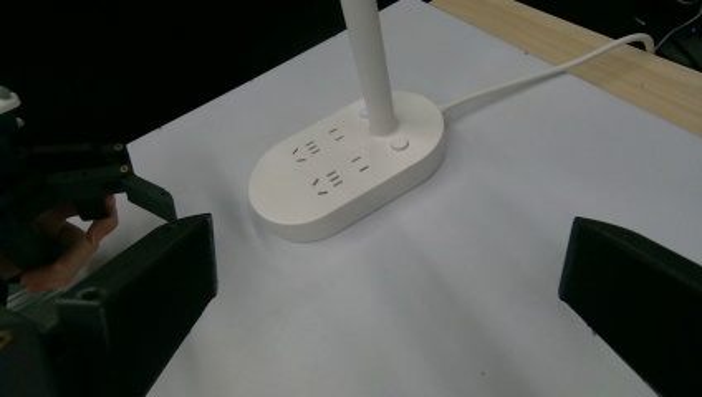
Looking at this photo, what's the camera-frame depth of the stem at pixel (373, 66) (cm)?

Maybe 25.3 cm.

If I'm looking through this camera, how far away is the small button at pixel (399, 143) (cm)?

29.7 cm or so.

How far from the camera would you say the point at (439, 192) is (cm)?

It's 30.0 cm away.

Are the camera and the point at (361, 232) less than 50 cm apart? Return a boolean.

true

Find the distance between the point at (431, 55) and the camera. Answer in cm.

It's about 41.2 cm away.

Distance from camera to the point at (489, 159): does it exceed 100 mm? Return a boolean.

true

